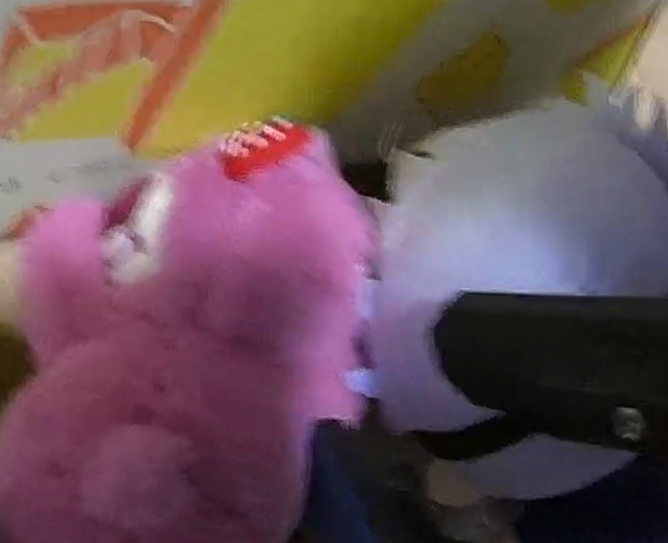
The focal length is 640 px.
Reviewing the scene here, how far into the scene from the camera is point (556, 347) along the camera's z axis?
85 millimetres

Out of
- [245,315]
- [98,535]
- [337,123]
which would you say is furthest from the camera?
[337,123]

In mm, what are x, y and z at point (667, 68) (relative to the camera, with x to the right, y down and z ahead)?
(143, -79, 230)

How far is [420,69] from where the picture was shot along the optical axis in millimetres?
138

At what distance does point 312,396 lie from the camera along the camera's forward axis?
0.110 m

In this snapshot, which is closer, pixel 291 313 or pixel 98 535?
pixel 98 535

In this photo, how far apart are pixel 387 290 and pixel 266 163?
0.031 m

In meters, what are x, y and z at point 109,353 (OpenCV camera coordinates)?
(-0.035, 0.013, 0.098)

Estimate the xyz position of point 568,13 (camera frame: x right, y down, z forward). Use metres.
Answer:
(0.060, -0.059, 0.139)

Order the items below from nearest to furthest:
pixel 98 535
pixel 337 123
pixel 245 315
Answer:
pixel 98 535 < pixel 245 315 < pixel 337 123

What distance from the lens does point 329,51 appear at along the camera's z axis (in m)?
0.124

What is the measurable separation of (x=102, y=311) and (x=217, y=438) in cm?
3.3

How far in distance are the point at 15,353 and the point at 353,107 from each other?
95mm

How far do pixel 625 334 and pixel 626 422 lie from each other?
0.036 ft

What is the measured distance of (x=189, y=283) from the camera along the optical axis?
104 millimetres

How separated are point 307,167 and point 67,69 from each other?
0.151 ft

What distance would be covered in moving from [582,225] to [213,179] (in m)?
0.062

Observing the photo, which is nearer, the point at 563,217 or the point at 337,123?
the point at 563,217

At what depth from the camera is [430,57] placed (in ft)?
0.447

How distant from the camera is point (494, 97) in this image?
0.158m

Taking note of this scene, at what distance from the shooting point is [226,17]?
10.6 centimetres

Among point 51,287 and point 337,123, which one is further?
point 337,123

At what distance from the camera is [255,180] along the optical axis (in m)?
0.106
